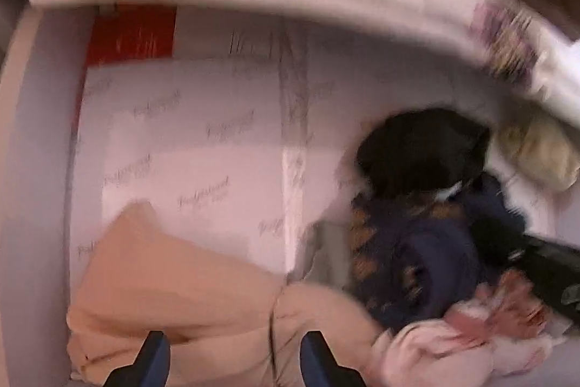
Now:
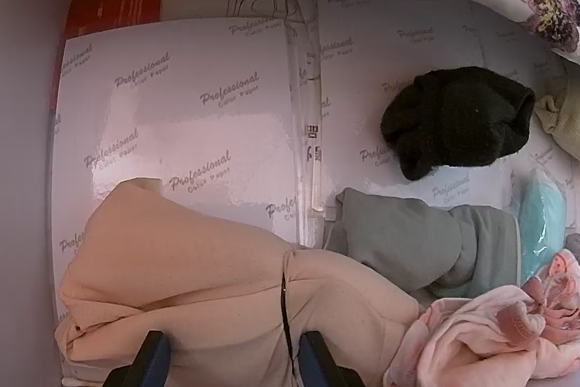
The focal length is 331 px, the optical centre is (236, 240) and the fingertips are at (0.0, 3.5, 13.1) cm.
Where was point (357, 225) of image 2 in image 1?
[336, 252]
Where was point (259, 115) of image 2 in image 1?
[254, 148]
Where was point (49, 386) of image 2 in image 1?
[58, 381]
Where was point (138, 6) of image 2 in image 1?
[153, 43]
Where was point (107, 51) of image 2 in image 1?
[125, 83]
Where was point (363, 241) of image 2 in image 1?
[341, 267]
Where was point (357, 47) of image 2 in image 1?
[339, 88]
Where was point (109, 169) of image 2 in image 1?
[123, 188]
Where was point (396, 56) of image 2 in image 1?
[373, 94]
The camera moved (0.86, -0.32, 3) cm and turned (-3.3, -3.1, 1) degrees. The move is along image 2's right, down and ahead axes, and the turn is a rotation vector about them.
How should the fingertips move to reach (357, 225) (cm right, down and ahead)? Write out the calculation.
Match in image 1: (336, 252)
Lens distortion: small
Corrected for the turn = (336, 252) rotated by (3.3, 3.1, -1) degrees = (356, 231)
Shift in y = 231 - 225 = 6 px, too small to triangulate
Depth: about 14.0 cm
Right of the camera: about 5.4 cm
Down from the camera: about -0.7 cm
From the fingertips = (right, down, depth) - fingertips = (5.4, -0.7, 14.0) - (0.0, 3.5, 13.1) = (5.4, -4.2, 0.9) cm
Between the fingers? no
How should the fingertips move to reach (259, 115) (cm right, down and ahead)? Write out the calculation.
Match in image 1: (254, 148)
Lens distortion: too large to triangulate
Depth: about 15.2 cm
Right of the camera: about 1.2 cm
Down from the camera: about -6.1 cm
From the fingertips = (right, down, depth) - fingertips = (1.2, -6.1, 15.2) - (0.0, 3.5, 13.1) = (1.2, -9.6, 2.1) cm
Between the fingers? no
